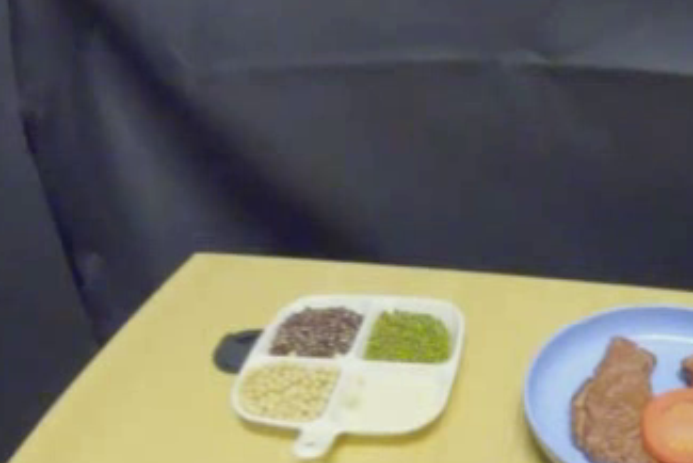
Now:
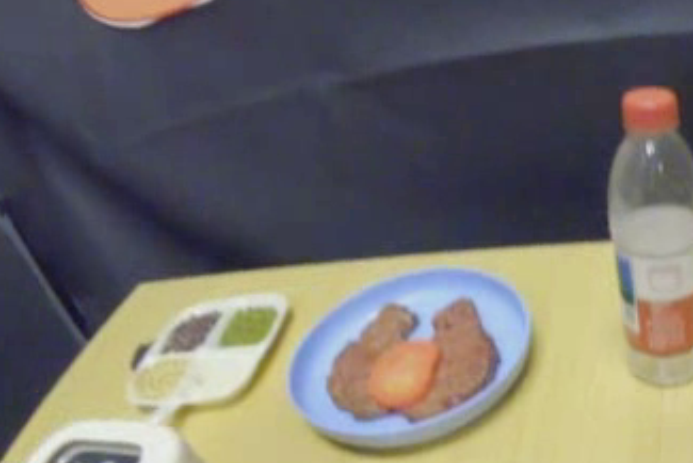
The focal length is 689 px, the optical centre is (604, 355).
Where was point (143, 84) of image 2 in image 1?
[275, 6]
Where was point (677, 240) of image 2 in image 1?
out of view
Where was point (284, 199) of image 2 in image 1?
[417, 187]
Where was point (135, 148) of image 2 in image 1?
[233, 84]
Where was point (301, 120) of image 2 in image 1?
[474, 97]
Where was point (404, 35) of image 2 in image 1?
[633, 31]
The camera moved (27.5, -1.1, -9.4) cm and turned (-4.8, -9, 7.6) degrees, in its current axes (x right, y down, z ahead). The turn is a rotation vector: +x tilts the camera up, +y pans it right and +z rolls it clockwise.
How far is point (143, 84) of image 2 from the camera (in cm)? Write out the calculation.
Match in image 1: (275, 6)
Lens distortion: too large to triangulate
Estimated depth: about 62.6 cm
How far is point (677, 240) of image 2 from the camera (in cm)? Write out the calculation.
Match in image 1: out of view, so can't triangulate
Estimated depth: about 41.4 cm
